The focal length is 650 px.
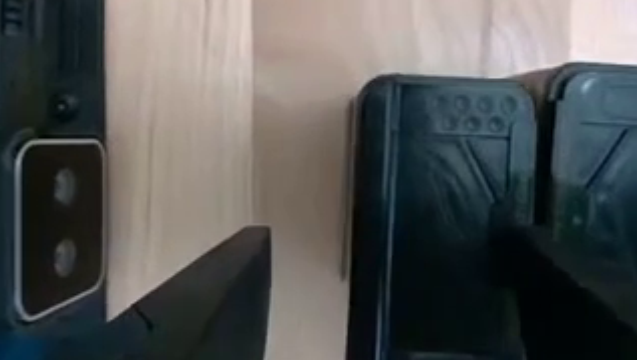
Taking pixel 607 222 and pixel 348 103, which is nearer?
pixel 607 222

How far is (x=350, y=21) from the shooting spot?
0.190 m

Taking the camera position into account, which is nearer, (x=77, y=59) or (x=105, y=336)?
(x=105, y=336)

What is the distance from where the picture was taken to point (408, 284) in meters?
0.115

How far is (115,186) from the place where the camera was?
197 millimetres

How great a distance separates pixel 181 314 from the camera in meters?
0.073

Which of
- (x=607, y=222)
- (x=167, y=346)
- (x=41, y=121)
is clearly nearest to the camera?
(x=167, y=346)

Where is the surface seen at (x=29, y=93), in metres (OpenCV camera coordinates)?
(-0.076, -0.023, 0.171)

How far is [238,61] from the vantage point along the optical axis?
0.192 metres

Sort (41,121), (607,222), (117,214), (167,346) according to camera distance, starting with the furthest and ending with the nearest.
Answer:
(117,214)
(41,121)
(607,222)
(167,346)

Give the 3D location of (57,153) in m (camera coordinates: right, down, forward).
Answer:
(-0.065, -0.007, 0.163)

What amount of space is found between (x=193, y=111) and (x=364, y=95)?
9.1cm

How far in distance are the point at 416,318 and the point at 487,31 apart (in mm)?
105

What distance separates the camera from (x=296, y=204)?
195mm

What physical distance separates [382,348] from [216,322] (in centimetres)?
5.1

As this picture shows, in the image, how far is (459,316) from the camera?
0.114 meters

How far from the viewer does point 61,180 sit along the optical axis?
16.5 cm

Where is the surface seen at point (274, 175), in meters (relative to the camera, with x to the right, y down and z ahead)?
(-0.013, -0.001, 0.195)

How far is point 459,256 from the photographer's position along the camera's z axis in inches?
4.46

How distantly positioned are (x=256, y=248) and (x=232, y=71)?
108 mm

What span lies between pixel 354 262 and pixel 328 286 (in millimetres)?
81

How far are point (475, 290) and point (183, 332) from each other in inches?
2.37

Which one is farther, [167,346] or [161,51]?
[161,51]
